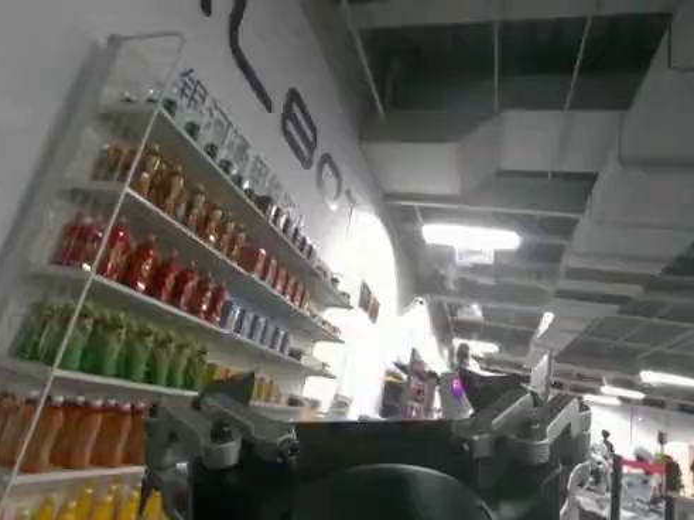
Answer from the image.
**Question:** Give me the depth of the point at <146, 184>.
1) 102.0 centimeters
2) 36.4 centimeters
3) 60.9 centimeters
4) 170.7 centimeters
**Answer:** 4

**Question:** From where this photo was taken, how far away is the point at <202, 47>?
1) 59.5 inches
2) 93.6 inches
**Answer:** 2

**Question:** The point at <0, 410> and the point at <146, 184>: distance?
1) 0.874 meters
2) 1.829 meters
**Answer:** 1

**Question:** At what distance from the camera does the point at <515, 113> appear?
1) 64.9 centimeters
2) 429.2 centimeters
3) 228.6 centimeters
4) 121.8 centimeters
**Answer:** 2

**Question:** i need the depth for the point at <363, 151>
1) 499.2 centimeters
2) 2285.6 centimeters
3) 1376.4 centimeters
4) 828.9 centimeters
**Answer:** 1

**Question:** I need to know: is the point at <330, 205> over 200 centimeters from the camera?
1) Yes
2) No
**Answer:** 1

